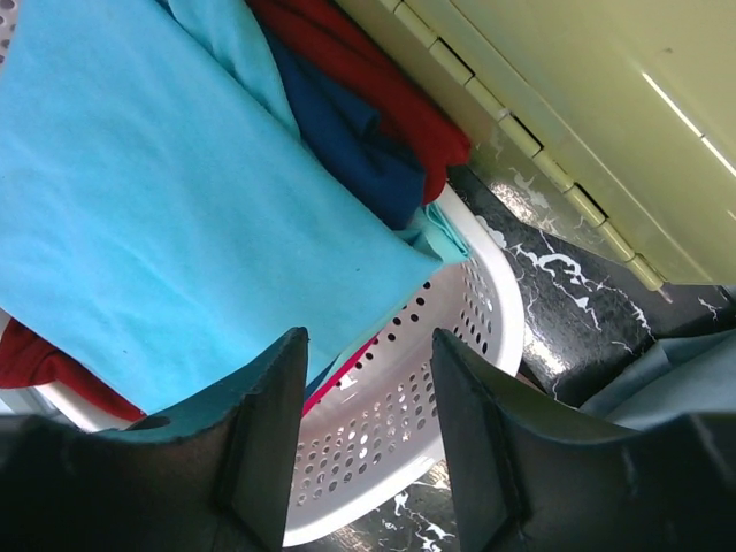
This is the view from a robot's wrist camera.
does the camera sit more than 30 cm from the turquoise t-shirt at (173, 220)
No.
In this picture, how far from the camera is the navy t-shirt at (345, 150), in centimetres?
16.6
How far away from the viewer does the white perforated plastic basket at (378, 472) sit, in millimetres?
252
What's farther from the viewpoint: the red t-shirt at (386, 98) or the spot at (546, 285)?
spot at (546, 285)
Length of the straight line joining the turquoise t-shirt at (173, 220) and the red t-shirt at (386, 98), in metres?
0.108
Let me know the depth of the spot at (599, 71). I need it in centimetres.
8.5
